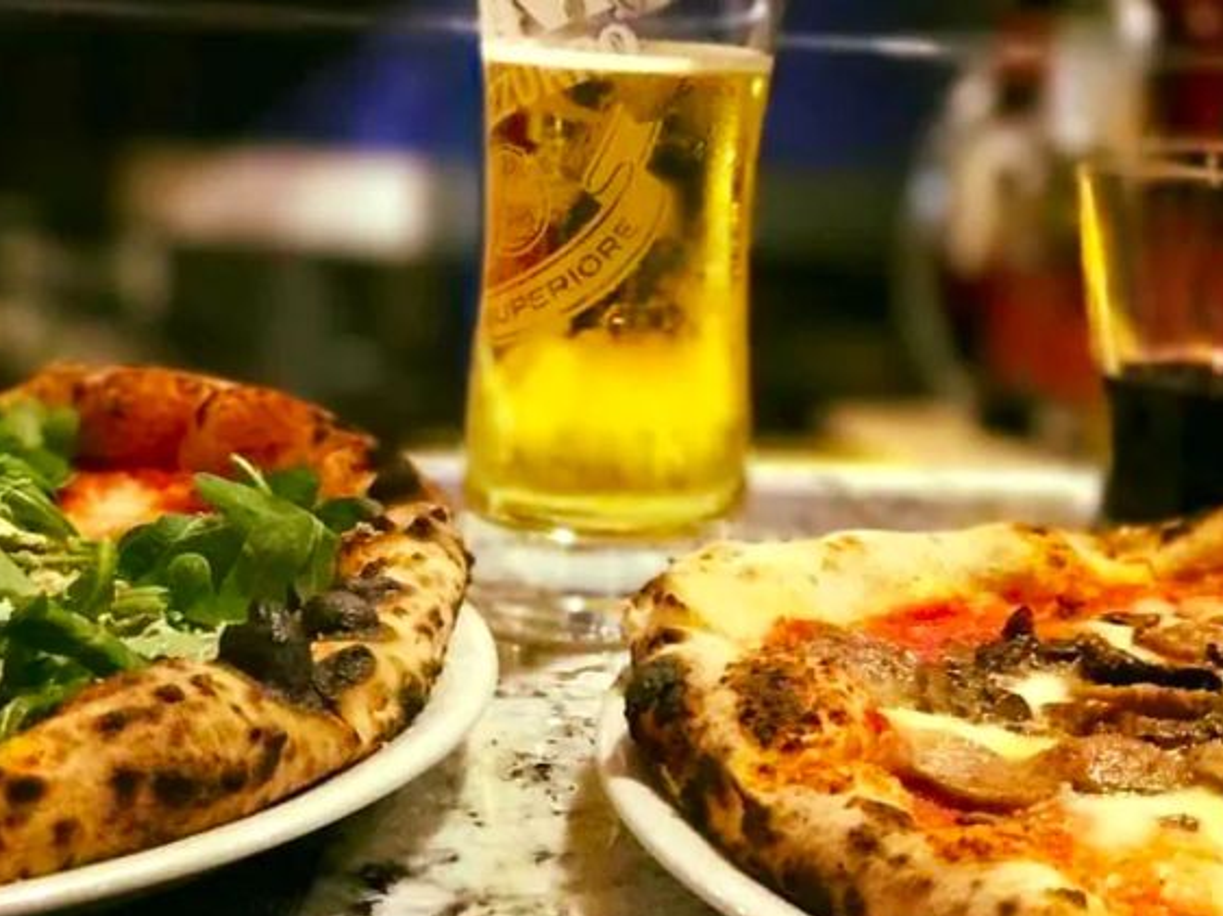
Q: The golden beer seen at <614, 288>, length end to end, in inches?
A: 4.7 inches
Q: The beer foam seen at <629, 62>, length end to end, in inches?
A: 2.8 inches
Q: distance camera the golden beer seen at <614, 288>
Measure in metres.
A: 0.855 metres
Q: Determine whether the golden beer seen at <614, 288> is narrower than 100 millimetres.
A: Yes
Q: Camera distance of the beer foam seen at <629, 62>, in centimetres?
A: 83.6 centimetres
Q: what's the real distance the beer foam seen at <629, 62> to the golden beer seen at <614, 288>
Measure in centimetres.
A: 5.7 centimetres
